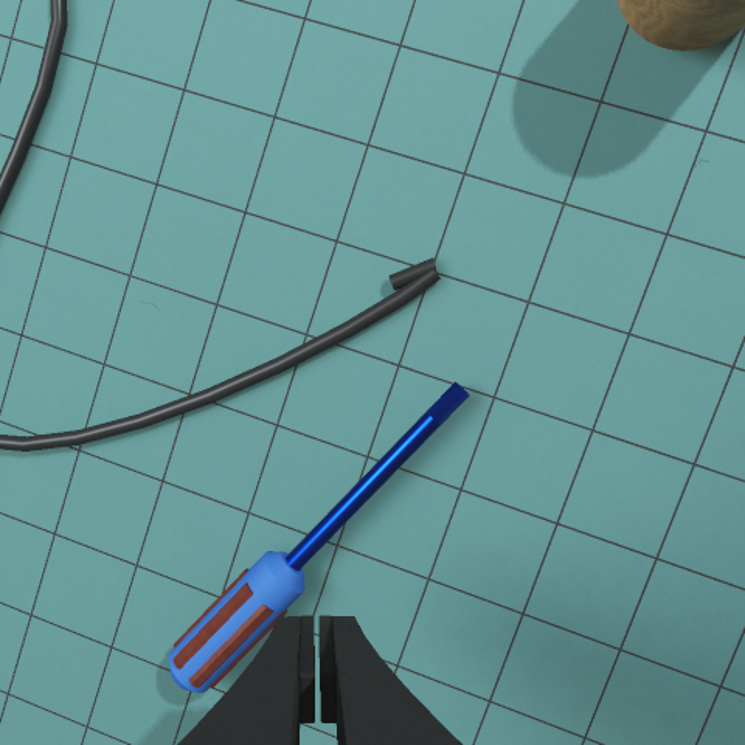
hand lateral shift for the screwdriver at pixel column 284, row 571 = 7 millimetres left
distance from fingertips to the spot at column 140, row 669 = 91 millimetres
fingertips to the spot at column 233, row 311 = 87 millimetres
